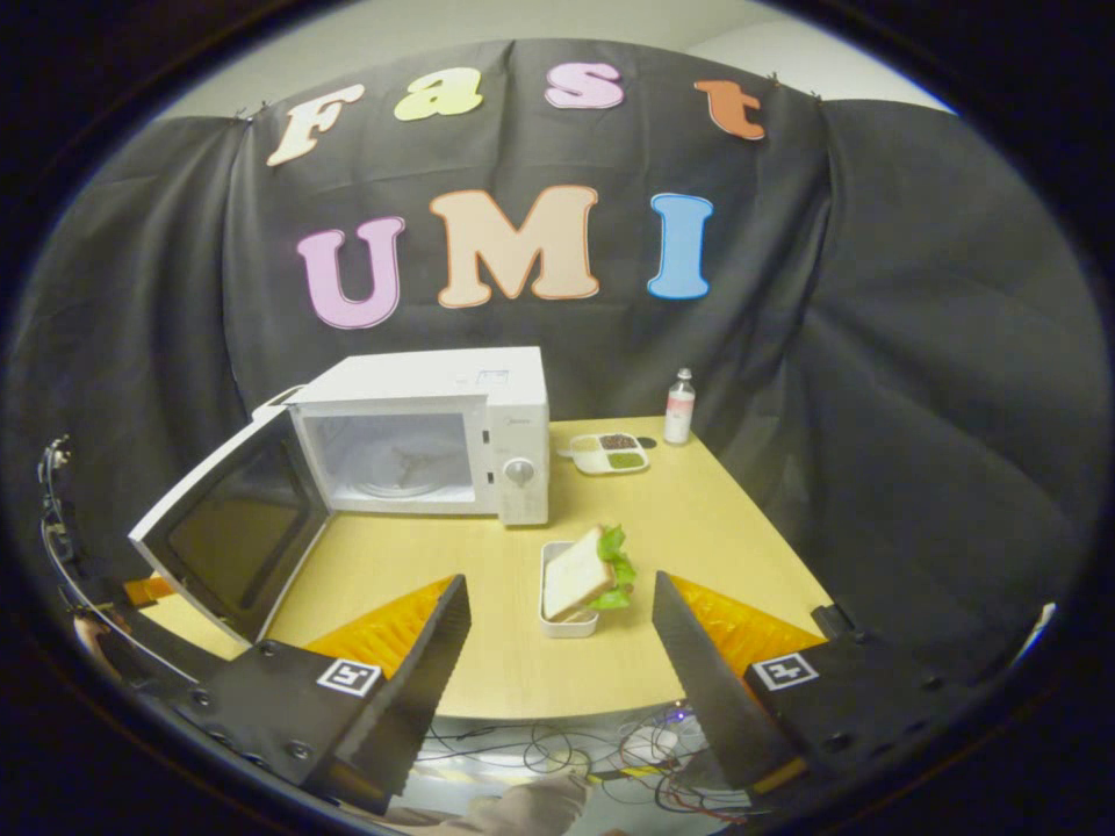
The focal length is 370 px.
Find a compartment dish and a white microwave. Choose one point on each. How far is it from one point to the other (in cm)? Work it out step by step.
Compartment dish: pixel (608, 452), depth ≈ 79.6 cm
White microwave: pixel (431, 430), depth ≈ 78.4 cm
Offset in the image plane ≈ 39.0 cm
Depth offset = 79.6 − 78.4 = 1.2 cm
Total distance = √(offset in the image plane² + depth offset²) = √(39.0² + 1.2²) = 39.0 cm
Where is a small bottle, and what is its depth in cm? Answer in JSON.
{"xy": [678, 410], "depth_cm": 80.0}
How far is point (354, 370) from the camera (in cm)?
62.5
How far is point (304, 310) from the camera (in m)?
0.72
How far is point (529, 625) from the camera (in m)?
0.41
